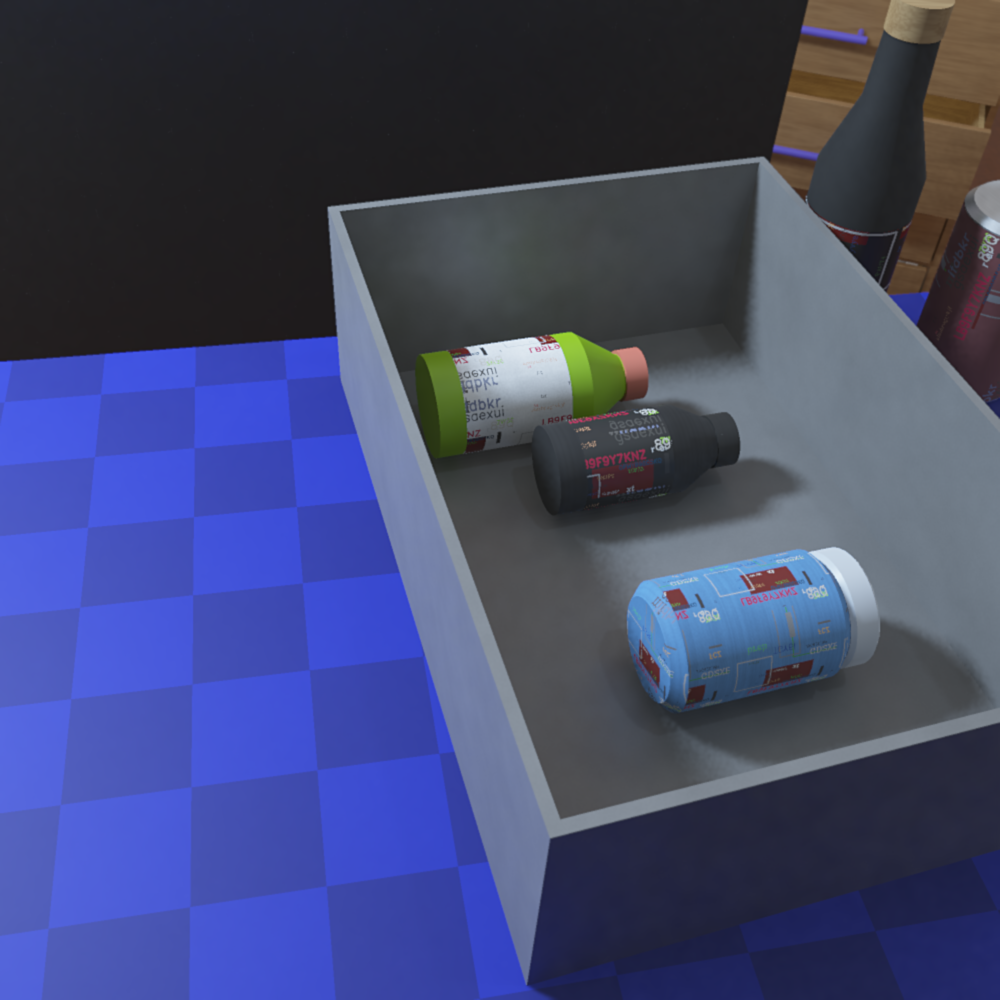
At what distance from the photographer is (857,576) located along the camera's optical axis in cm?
51.0

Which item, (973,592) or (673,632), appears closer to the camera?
(673,632)

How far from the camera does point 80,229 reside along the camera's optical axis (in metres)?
1.014

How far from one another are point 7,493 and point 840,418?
1.508 feet

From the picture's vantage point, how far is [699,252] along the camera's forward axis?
69.1 cm

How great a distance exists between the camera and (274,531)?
23.50 inches

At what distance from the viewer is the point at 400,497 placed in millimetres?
531

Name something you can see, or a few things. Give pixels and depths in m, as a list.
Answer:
- jar [751,627]: 0.490 m

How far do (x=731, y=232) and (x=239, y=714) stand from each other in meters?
0.410

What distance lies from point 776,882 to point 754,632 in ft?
0.349

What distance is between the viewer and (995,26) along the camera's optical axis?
1.530m

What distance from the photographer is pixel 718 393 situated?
0.689m

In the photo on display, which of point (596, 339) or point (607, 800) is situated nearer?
point (607, 800)

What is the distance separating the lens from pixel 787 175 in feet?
5.612

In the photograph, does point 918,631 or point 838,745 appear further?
point 918,631

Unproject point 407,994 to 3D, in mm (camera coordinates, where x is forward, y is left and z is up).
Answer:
(432, 36, -191)

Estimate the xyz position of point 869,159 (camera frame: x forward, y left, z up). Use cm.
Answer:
(59.4, -19.7, 18.1)

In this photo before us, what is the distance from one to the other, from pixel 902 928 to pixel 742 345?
378 millimetres
